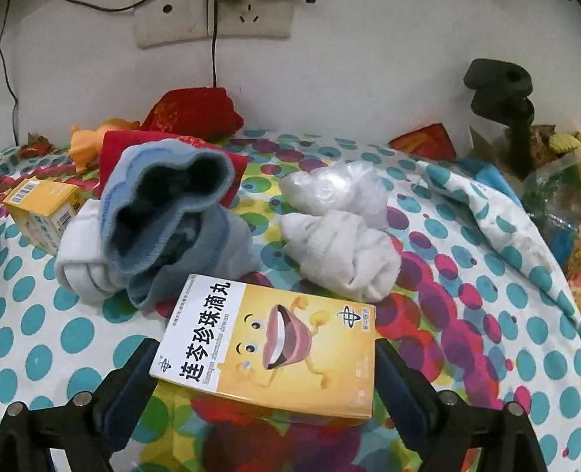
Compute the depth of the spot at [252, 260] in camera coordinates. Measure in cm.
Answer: 15.6
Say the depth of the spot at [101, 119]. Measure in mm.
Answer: 281
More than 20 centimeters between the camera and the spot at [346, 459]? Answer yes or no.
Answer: No.
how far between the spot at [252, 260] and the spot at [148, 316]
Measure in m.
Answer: 0.068
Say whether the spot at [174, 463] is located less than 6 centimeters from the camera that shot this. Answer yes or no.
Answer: No.
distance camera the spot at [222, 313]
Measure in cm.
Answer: 10.1
